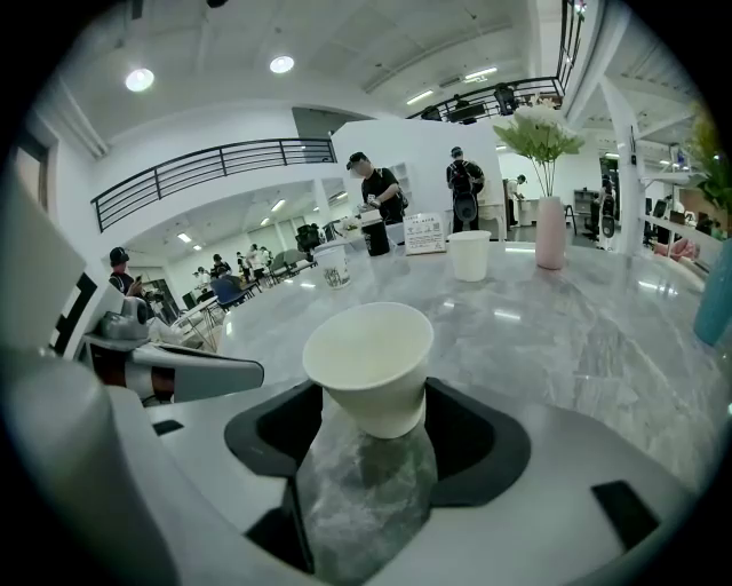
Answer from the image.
[request] Which is nearer to us in this shot, the spot at pixel (239,198) or the spot at pixel (416,267)?
[reply] I'd say the spot at pixel (416,267).
[request] how far is it the spot at pixel (228,370) to the spot at pixel (496,256)
[reply] Estimated: 477 mm.
[request] Which is further into the scene, the spot at pixel (453,211) or the spot at pixel (321,215)?
[reply] The spot at pixel (321,215) is more distant.
[request] What's the depth to the spot at pixel (243,353)?
[reply] It's roughly 244 mm from the lens.
[request] Where along the depth axis is the spot at pixel (228,370), counting from the camera?
[reply] Roughly 100 mm.
[request] Quick one: depth of the spot at pixel (496,256)?
[reply] It's roughly 333 mm from the lens.
